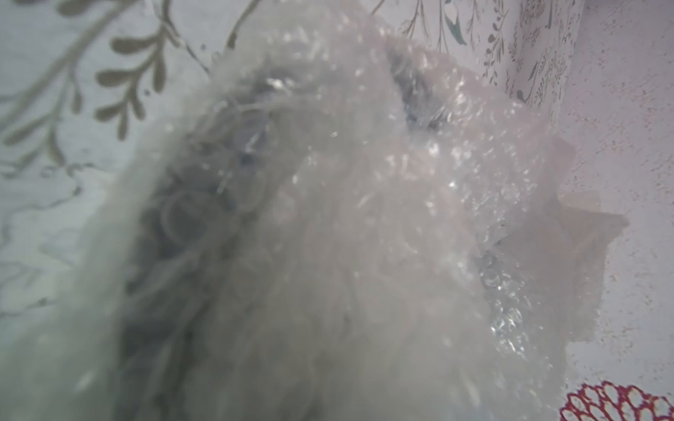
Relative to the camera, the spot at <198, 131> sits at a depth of 71 millimetres.
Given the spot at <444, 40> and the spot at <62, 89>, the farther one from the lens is the spot at <444, 40>.
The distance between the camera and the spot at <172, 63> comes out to 63 millimetres.
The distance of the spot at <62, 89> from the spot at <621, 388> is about 622 millimetres.
